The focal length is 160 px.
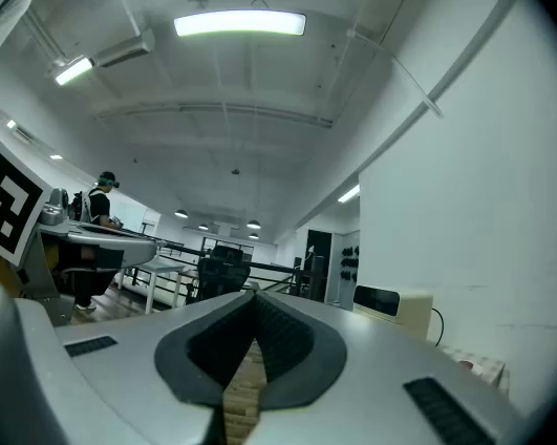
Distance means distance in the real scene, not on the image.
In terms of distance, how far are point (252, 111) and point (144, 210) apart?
544.1 centimetres

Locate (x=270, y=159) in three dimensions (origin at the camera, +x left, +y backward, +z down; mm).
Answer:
(173, -3474, -1458)

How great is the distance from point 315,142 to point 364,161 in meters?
1.766

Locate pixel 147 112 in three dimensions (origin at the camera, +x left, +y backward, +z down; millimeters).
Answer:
(2437, -1994, -2083)

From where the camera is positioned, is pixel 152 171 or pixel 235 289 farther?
pixel 152 171

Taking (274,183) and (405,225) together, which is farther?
(274,183)

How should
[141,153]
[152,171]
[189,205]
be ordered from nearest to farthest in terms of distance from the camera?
[141,153] < [152,171] < [189,205]

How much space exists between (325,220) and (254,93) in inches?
150.56

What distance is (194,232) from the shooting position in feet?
17.132

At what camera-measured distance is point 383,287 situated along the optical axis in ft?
3.430

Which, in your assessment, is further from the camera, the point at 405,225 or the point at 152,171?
the point at 152,171

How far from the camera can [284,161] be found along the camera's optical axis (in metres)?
3.518

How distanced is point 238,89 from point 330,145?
1.640 meters

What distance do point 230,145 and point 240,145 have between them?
0.765 ft

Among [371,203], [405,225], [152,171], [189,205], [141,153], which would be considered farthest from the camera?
[189,205]

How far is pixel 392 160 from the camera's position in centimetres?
110.7

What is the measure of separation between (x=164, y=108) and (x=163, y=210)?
397.9 centimetres

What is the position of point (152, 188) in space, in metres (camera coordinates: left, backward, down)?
(4.609, -4.685, -1.223)

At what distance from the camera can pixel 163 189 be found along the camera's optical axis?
4.869 meters

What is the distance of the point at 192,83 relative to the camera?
165.5 centimetres

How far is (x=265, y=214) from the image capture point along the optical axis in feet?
18.705

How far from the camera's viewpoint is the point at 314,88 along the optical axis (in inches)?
69.81

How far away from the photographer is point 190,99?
1907mm
